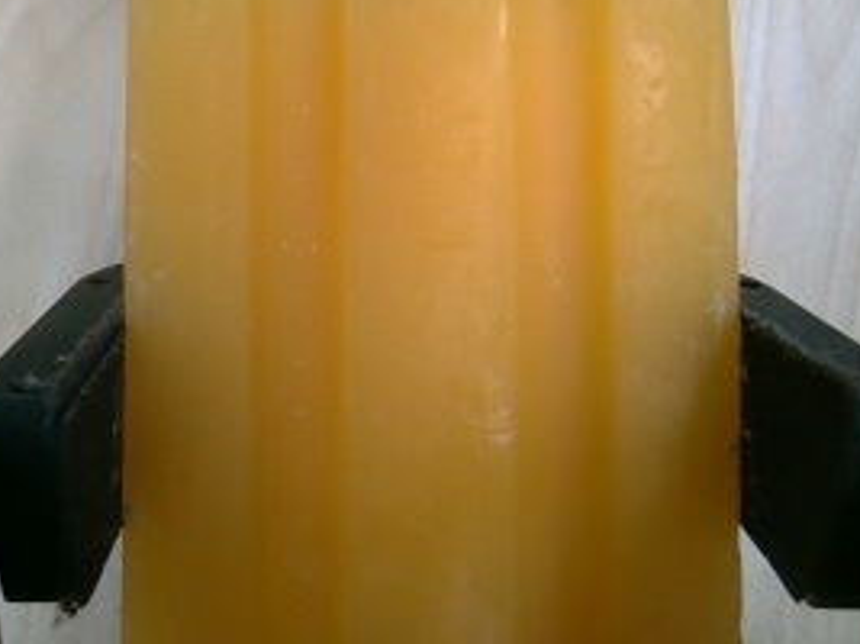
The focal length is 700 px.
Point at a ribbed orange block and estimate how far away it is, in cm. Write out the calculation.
Pixel: (433, 320)
Opposite edges: (127, 293), (735, 293)
Apparent span = 735 − 127 = 608 px
Actual span ≈ 6.6 cm
Depth = focal length × actual span / apparent span = 700 × 6.6 / 608 = 7.6 cm
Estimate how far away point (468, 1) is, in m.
0.07
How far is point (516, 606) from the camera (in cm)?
7.3
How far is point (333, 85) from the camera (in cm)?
7.6
